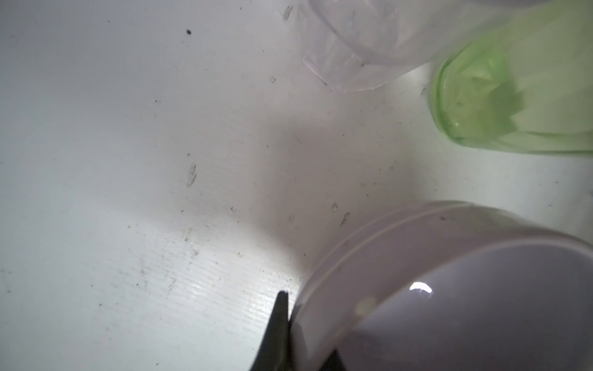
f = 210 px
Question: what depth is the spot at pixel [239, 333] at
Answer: 13.4 cm.

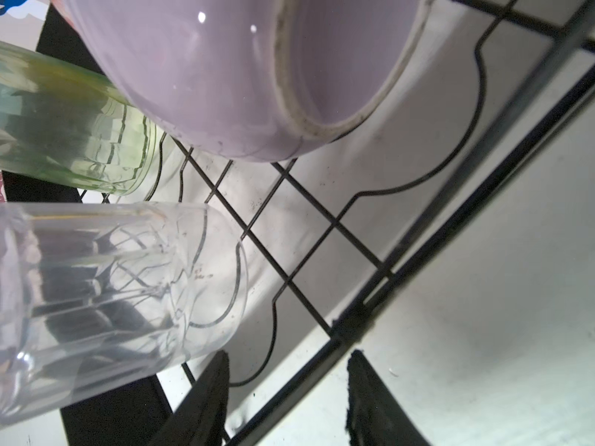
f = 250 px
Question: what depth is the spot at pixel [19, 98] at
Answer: 13.3 cm.

